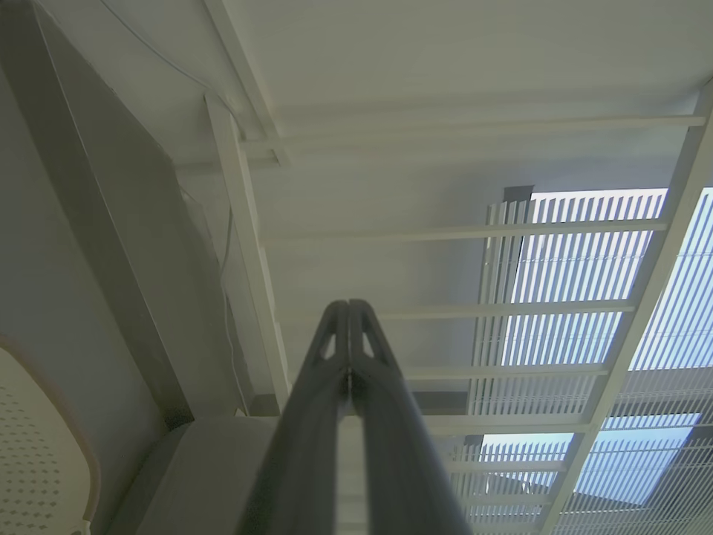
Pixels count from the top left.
Prompt: Can you tell if the spot at pixel (454, 338) is closer to the camera than the spot at pixel (394, 53)? Return JSON.
Response: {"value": false}

Prompt: As seen in the photo, which lies farther from the camera: the spot at pixel (529, 296) or the spot at pixel (28, 245)? Return JSON.
Response: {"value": "spot at pixel (529, 296)"}

Prompt: Depth reading at the spot at pixel (292, 159)? I need it in inches. Return JSON.
Response: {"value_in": 33.4}

Prompt: how far is the spot at pixel (292, 159) from the spot at pixel (529, 296) in real life
I need it in inches. Return JSON.
Response: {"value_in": 28.6}

Prompt: Distance of the spot at pixel (28, 245) relative to the spot at pixel (176, 95)? I need it in inches. Return JSON.
Response: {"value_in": 13.6}

Prompt: Quick one: how much further out is the spot at pixel (510, 312) than the spot at pixel (176, 95)? I need it in inches. Return JSON.
Response: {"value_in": 8.1}

